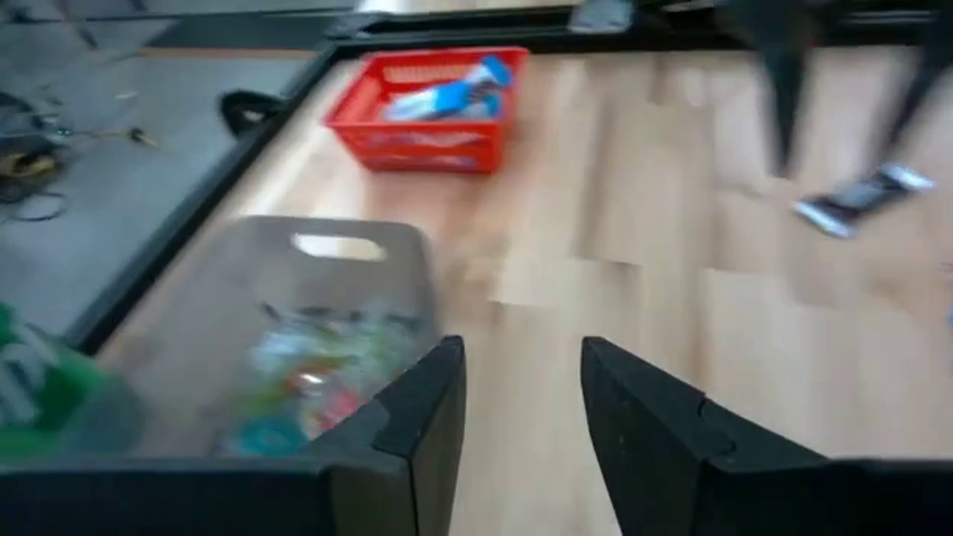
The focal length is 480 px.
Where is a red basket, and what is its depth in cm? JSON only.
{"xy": [395, 146], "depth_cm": 39.7}
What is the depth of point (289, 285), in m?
0.313
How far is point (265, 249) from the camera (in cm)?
29.7
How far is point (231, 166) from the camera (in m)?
0.448
